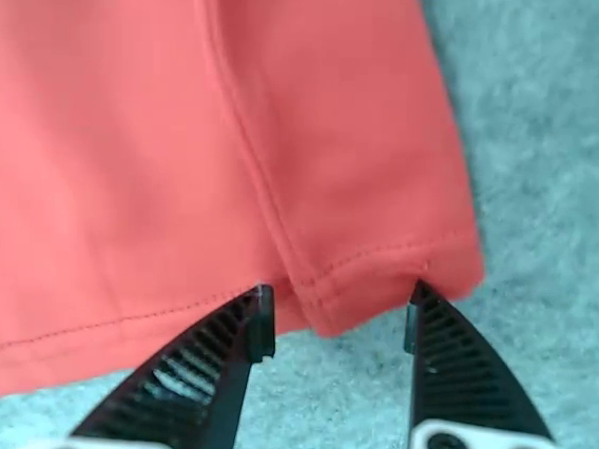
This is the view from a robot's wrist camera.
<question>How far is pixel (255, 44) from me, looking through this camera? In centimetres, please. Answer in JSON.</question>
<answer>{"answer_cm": 10}</answer>
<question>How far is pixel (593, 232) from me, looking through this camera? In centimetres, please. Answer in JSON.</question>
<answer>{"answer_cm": 12}</answer>
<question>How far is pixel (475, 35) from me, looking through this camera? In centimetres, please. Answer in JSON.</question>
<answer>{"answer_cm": 10}</answer>
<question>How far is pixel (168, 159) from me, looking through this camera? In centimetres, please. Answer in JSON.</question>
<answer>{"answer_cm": 12}</answer>
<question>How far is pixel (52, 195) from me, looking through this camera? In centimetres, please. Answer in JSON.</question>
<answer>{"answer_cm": 12}</answer>
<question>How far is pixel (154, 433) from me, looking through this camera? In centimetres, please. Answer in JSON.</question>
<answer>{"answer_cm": 8}</answer>
